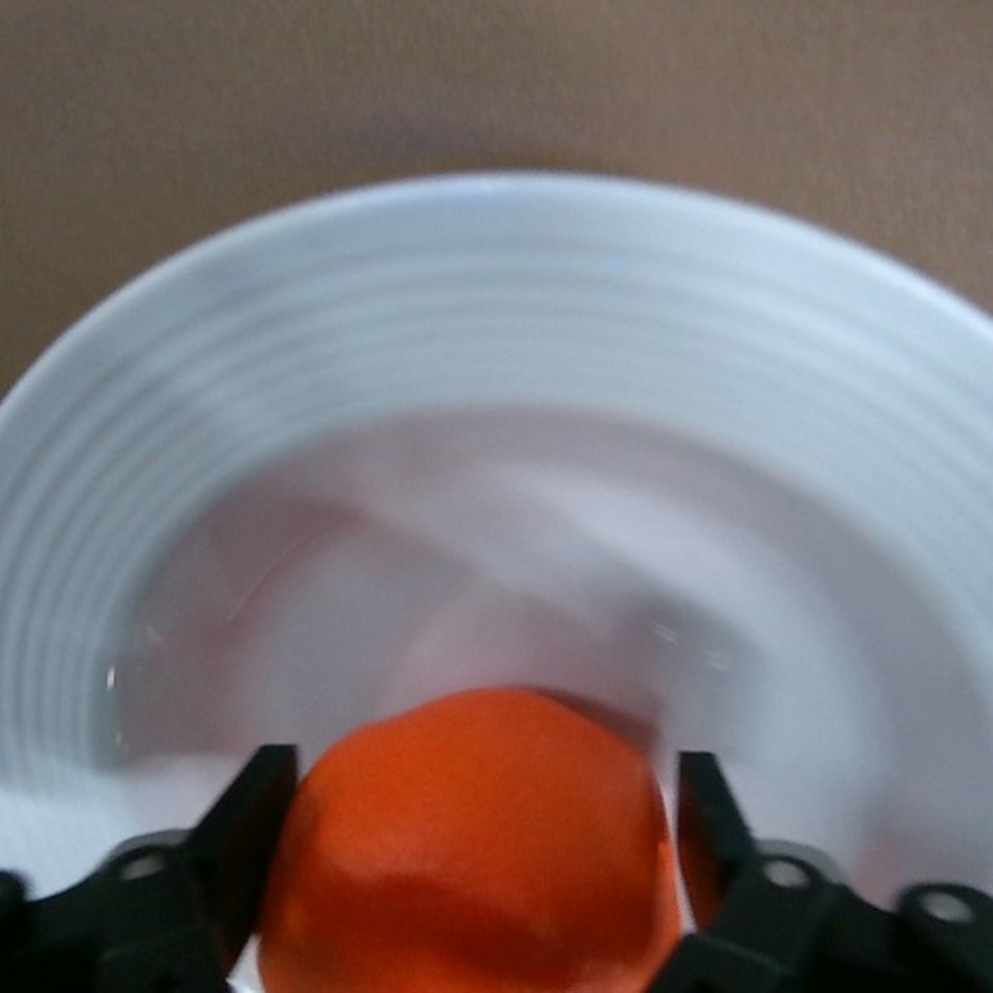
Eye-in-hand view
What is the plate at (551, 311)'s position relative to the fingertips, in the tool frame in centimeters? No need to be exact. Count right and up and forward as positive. +1, +9, -4
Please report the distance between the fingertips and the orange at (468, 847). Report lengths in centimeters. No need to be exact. 5
